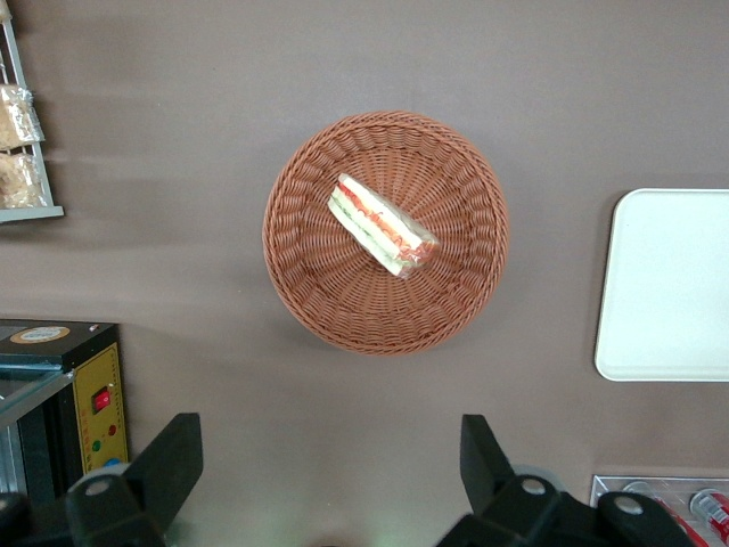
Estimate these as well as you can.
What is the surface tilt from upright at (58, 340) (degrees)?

1

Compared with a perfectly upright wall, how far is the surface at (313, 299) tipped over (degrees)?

35

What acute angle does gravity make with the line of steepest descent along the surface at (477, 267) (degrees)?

30

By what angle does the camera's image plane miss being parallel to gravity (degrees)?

78

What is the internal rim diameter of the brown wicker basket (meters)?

0.27

